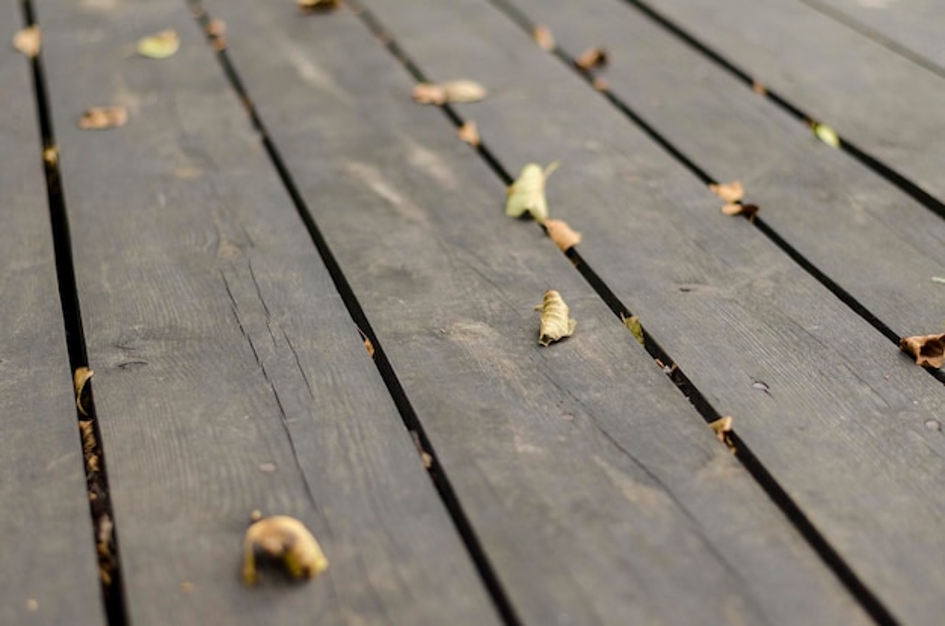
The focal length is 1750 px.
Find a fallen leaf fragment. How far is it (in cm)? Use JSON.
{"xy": [283, 548], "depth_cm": 69.0}
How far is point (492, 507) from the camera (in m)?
0.725
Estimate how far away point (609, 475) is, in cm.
74.6
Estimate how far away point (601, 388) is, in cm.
80.5
